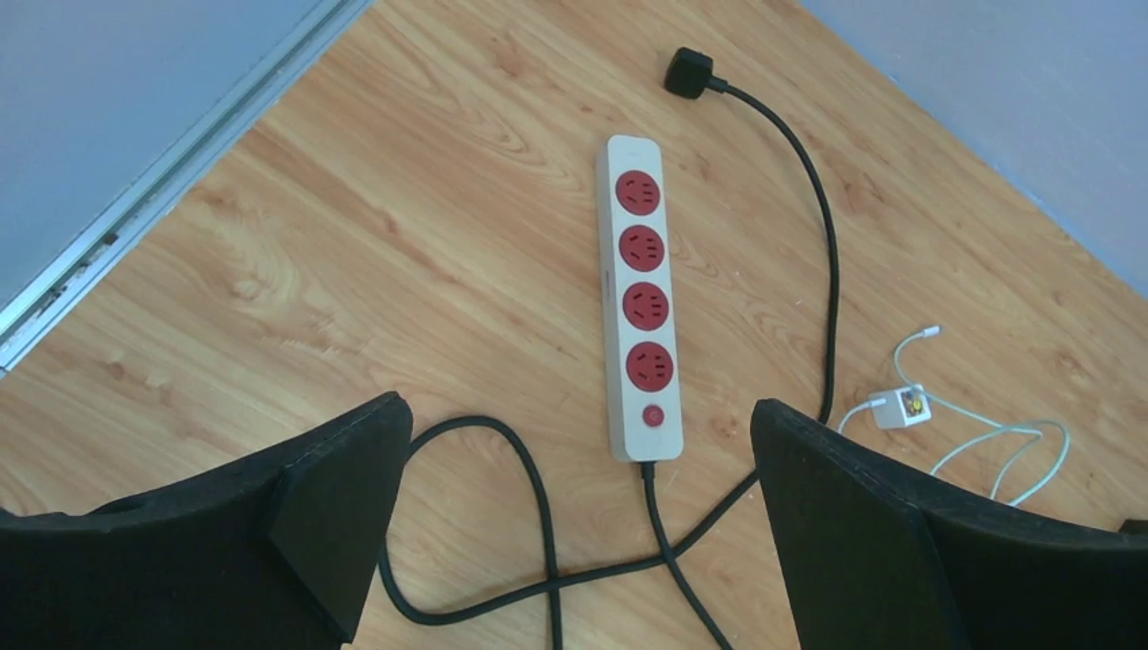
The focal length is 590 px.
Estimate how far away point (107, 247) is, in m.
0.371
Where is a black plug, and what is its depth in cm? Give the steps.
Pixel: (691, 77)
Edge pixels: (669, 65), (724, 88)
Apparent span = √((724 - 669)² + (88 - 65)²) = 60 px
True span ≈ 5.3 cm
Distance from the camera = focal length · true span / apparent span = 590 · 5.3 / 60 = 52.1 cm
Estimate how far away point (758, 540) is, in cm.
45.4
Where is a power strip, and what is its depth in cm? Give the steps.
Pixel: (643, 392)
Edge pixels: (628, 137), (647, 461)
Apparent span = √((647 - 628)² + (461 - 137)²) = 325 px
True span ≈ 24.7 cm
Distance from the camera = focal length · true span / apparent span = 590 · 24.7 / 325 = 44.8 cm
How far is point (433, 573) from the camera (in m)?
0.375
